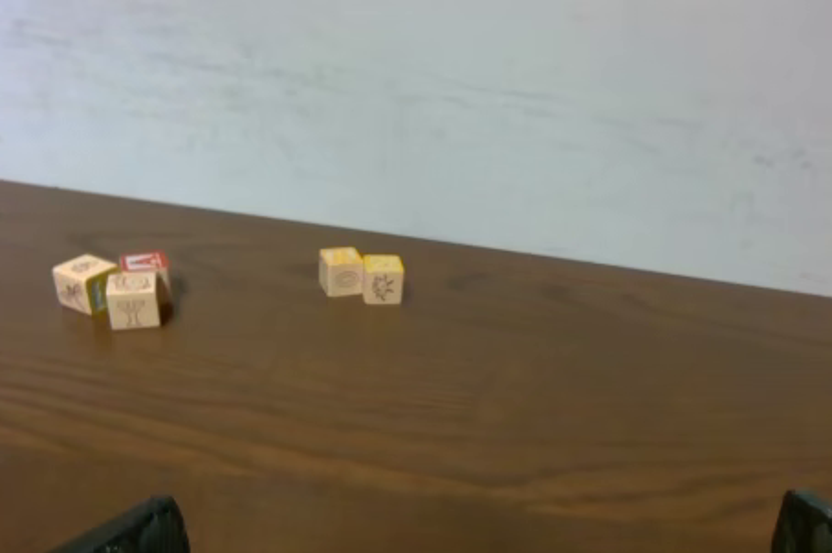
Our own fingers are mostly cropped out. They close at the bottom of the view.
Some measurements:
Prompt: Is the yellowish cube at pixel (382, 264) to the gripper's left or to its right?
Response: left

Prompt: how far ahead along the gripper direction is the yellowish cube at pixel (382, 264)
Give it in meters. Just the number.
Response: 0.377

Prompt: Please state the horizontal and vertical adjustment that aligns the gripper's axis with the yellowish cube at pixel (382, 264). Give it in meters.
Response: 0.070 to the left; 0.079 down

